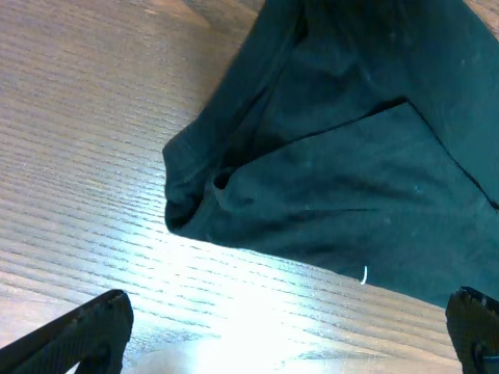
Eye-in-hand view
right shift needed to reach the fabric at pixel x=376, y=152? yes
Along the approach direction, how far must the gripper still advance to reach the fabric, in m? Number only. 0.126
